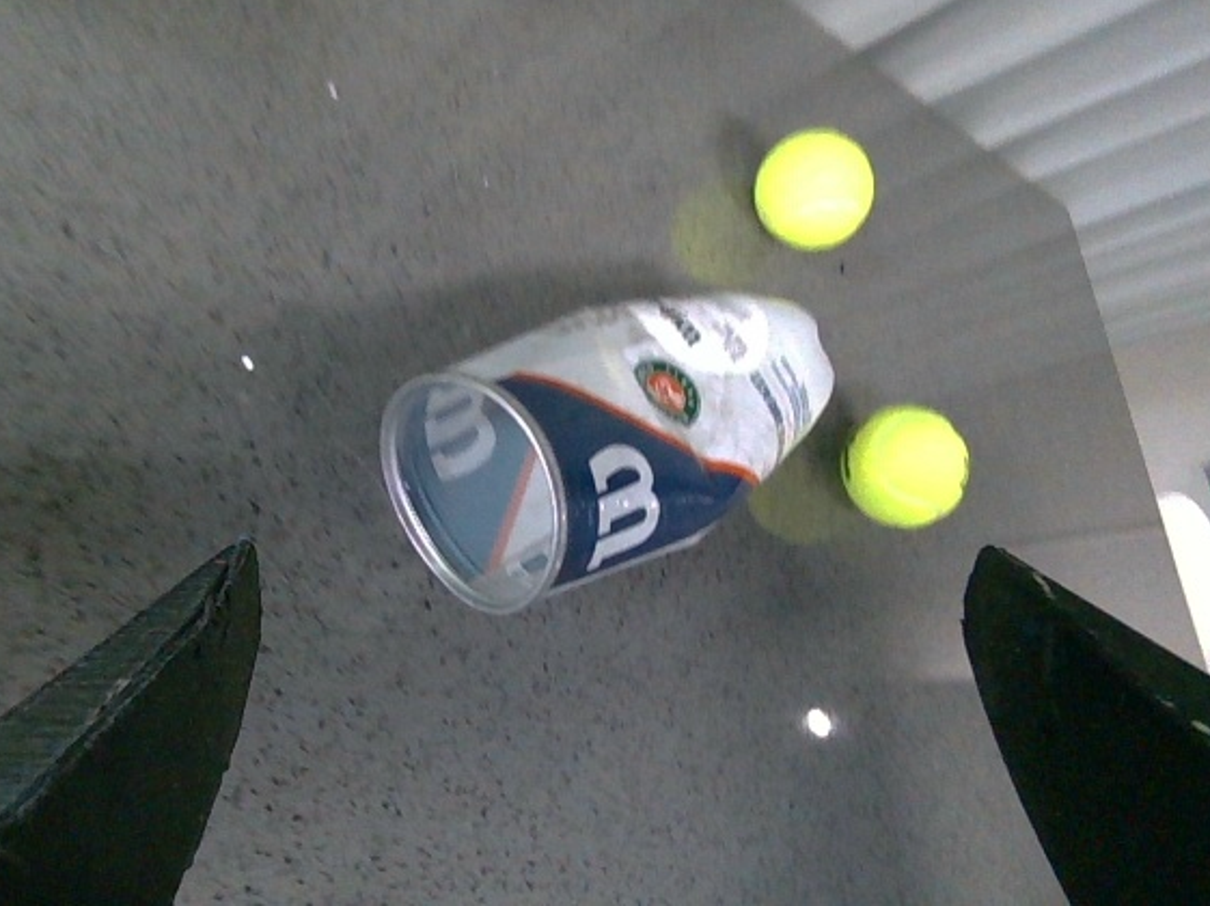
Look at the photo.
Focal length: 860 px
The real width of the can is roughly 9 cm.
